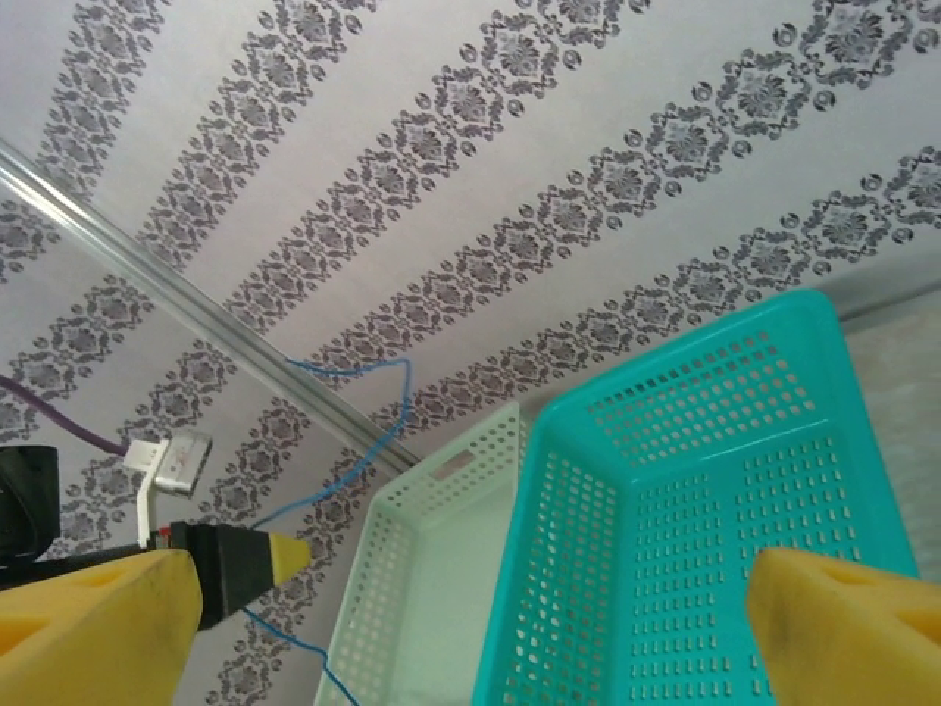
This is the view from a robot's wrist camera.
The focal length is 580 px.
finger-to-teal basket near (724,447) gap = 17.6 inches.
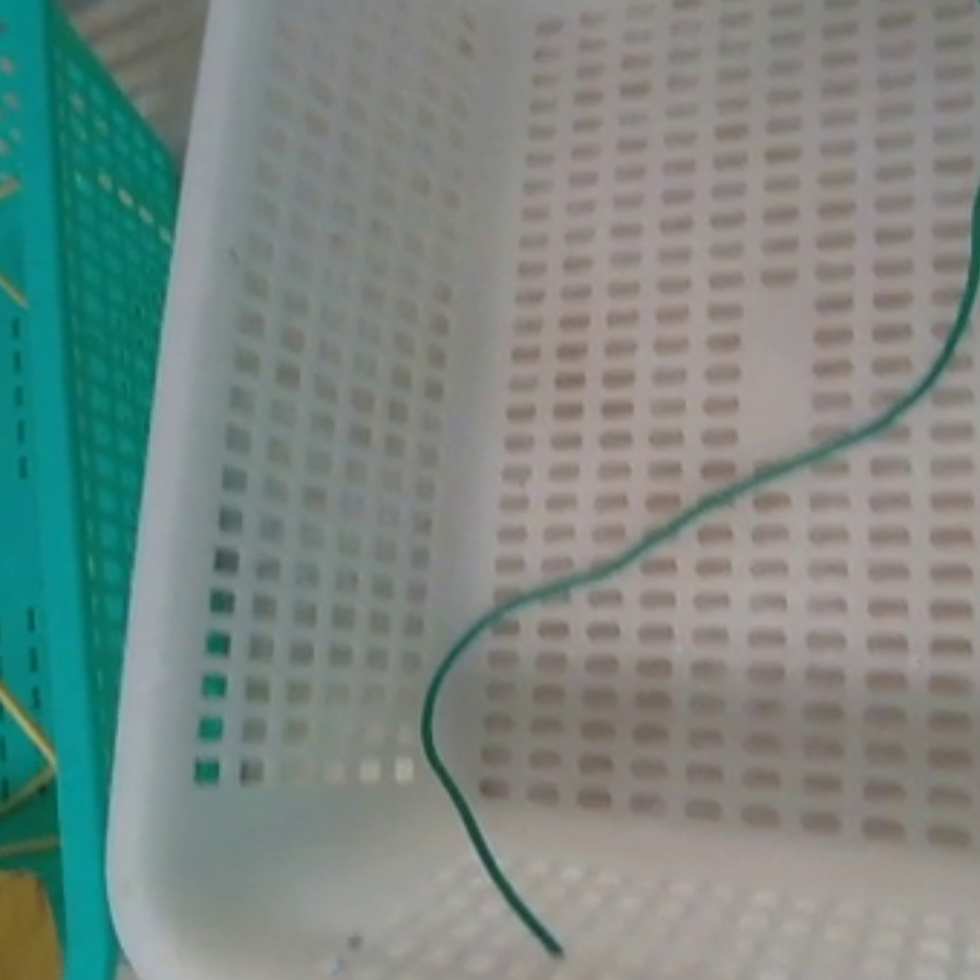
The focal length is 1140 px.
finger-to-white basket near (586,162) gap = 12.0 inches.
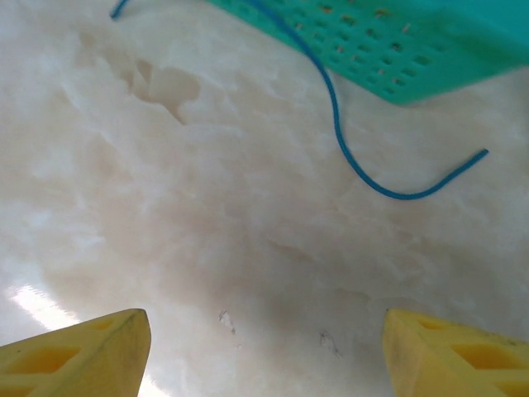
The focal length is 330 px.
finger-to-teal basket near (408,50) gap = 4.4 inches.
